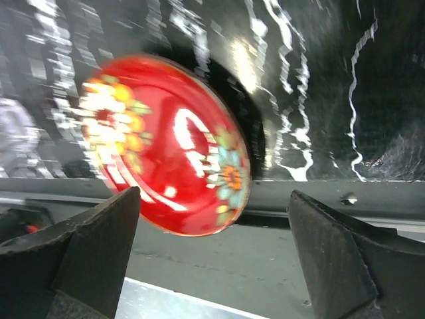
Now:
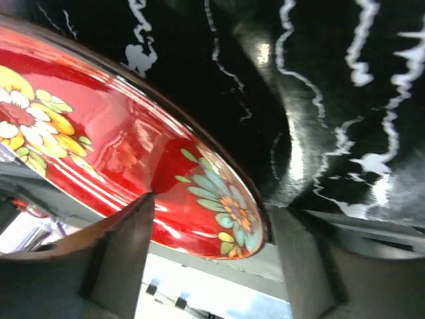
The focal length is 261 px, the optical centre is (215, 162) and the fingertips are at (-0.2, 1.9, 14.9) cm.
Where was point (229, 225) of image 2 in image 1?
[225, 197]
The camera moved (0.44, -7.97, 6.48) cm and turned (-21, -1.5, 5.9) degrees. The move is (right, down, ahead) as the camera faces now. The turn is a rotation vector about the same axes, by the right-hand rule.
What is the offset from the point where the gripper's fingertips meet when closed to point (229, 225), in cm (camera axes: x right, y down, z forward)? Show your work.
In image 1: (225, 197)
Lens distortion: small
Corrected for the turn = (225, 197) rotated by (21, 1.5, -5.9) degrees = (231, 99)
Shift in y = 99 - 225 = -126 px
Pixels from centre = 99 - 162 = -63 px
Depth = (focal length * move down - pixels from centre * move ahead) / shift = (261 * (-7.97) - (-63) * 6.48) / (-126) = (-2080.17 - (-408.24)) / (-126) = -1671.93 / (-126) = 13.3 cm
Right of the camera = (x - centre x) * depth / focal length = (229 - 215) * 13.3 / 261 = 0.7 cm
Down from the camera = (y - centre y) * depth / focal length = (225 - 162) * 13.3 / 261 = 3.2 cm
Offset = (right, down, depth) - fingertips = (0.7, 3.2, 13.3) - (-0.2, 1.9, 14.9) = (0.9, 1.3, -1.6) cm
Is that point where the fingertips would close? yes
